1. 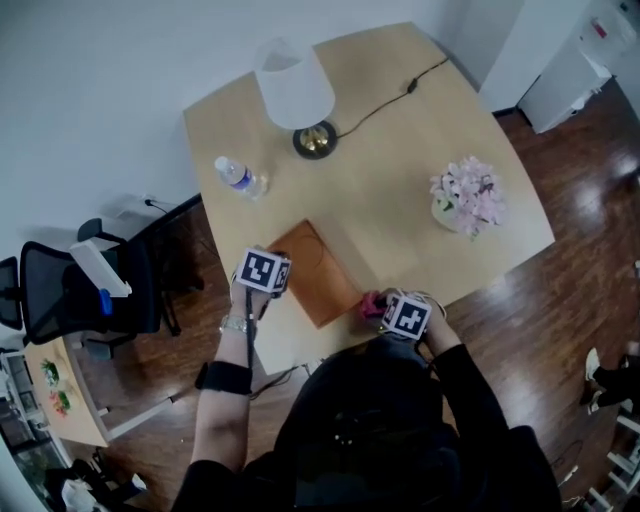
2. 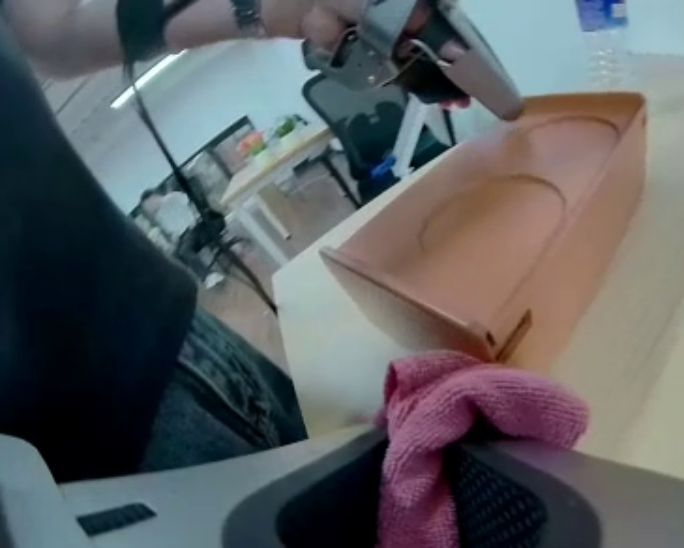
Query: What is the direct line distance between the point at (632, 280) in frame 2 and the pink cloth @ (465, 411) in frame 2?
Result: 5.9 inches.
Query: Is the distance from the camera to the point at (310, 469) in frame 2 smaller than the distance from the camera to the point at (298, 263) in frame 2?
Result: Yes.
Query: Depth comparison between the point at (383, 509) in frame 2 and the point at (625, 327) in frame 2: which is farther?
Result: The point at (625, 327) in frame 2.
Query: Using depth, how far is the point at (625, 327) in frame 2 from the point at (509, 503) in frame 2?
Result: 5.1 inches.
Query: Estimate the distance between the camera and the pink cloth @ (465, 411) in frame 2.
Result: 3.1 inches.
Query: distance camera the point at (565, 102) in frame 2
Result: 6.0 inches.
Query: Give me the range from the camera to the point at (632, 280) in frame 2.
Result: 4.5 inches.
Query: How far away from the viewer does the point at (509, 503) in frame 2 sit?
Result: 2.0 inches.
